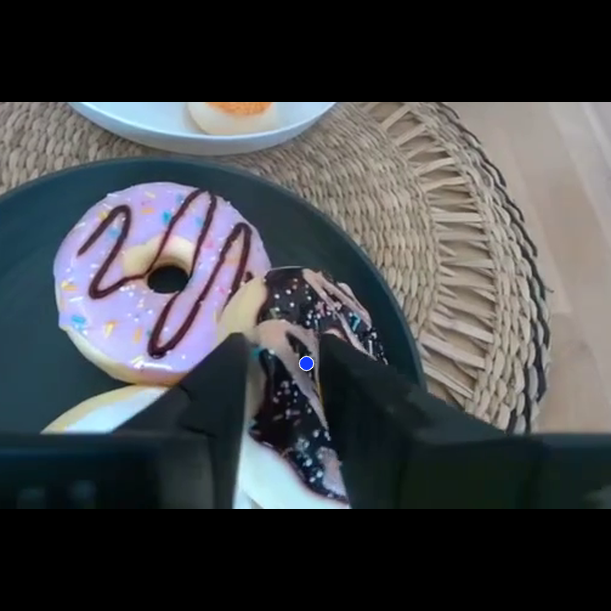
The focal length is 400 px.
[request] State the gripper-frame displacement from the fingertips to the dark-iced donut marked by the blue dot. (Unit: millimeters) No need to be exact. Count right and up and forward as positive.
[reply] [4, -1, -2]
